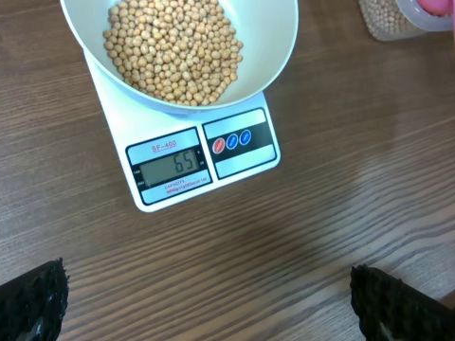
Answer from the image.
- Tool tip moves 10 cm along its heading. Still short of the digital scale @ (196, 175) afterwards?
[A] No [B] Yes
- [B] Yes
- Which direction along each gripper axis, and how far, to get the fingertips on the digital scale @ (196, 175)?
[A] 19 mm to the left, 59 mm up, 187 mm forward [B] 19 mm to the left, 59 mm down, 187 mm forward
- [B] 19 mm to the left, 59 mm down, 187 mm forward
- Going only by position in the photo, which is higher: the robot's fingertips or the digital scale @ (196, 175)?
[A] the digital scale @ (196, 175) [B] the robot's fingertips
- [A] the digital scale @ (196, 175)
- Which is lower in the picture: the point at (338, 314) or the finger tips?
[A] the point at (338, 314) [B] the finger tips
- [A] the point at (338, 314)
